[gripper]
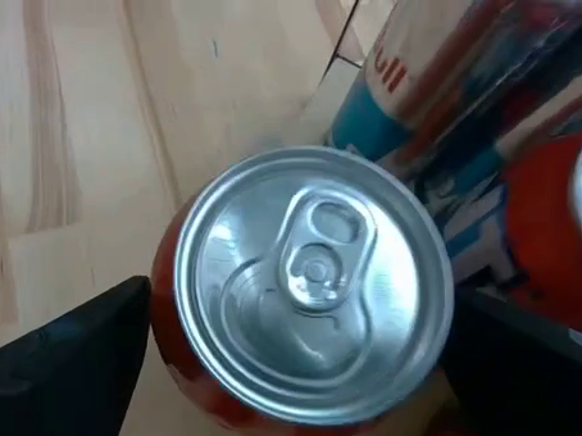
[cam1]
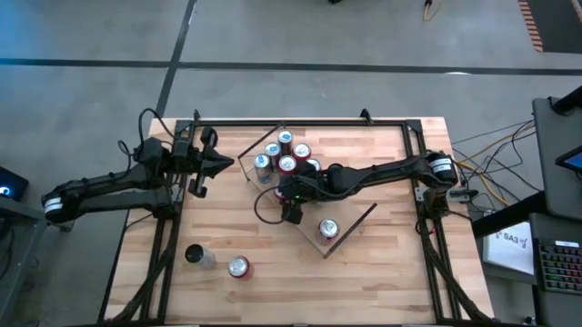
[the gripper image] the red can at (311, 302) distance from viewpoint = 8 cm
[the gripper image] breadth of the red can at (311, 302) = 6 cm
